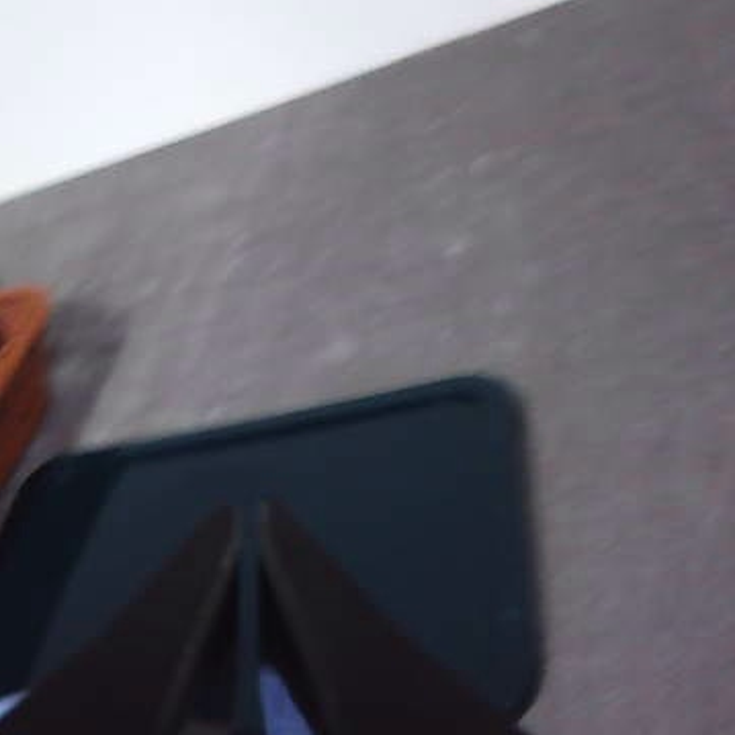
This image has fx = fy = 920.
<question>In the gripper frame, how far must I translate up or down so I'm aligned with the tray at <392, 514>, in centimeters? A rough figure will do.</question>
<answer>down by 15 cm</answer>
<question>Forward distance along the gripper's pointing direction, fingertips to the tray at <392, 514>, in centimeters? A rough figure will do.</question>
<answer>22 cm</answer>
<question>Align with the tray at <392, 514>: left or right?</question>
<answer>right</answer>
